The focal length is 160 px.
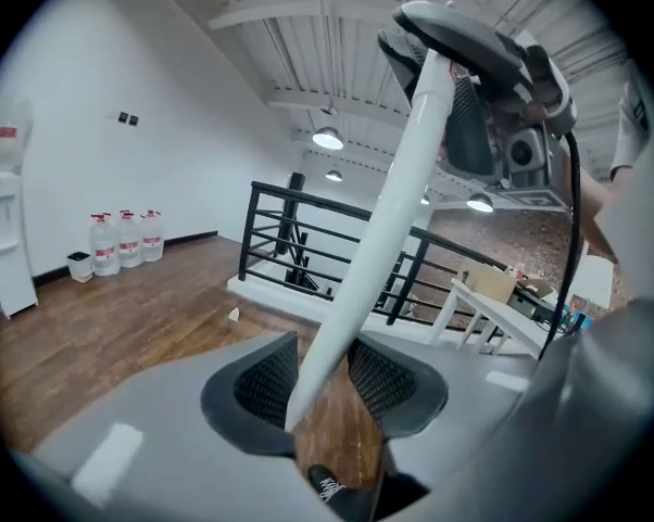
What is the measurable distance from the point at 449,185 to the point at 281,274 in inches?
207.41

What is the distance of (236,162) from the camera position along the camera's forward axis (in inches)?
92.28

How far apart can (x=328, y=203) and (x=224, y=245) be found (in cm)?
196.9

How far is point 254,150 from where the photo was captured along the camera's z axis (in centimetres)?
265.4

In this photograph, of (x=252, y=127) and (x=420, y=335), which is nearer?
(x=420, y=335)

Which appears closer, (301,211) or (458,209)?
(458,209)

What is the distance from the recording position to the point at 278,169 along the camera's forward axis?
156.78 inches

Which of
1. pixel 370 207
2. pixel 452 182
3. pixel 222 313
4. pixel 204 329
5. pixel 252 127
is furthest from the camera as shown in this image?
pixel 370 207

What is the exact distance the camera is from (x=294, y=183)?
211.4 centimetres

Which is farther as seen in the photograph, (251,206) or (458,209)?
(458,209)

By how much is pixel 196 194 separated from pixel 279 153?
2.653 metres

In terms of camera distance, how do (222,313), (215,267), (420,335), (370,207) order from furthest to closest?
(370,207), (215,267), (420,335), (222,313)

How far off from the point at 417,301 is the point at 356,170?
223.41 inches

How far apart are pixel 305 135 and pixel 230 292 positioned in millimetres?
4644

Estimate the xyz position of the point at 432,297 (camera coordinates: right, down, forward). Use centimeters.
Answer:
(350.4, 125.1, 486.0)

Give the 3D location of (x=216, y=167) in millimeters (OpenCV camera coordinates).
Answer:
(-1677, -1411, 1979)

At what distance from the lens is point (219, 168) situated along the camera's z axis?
206.0 centimetres

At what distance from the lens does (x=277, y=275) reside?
7.225 ft

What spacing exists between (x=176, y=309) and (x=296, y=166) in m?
5.457

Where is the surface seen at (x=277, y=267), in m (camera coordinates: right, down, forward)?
(-0.660, 0.090, 2.131)

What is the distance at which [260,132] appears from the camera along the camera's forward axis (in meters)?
2.538

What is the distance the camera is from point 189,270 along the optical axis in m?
1.376

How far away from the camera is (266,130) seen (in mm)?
2678
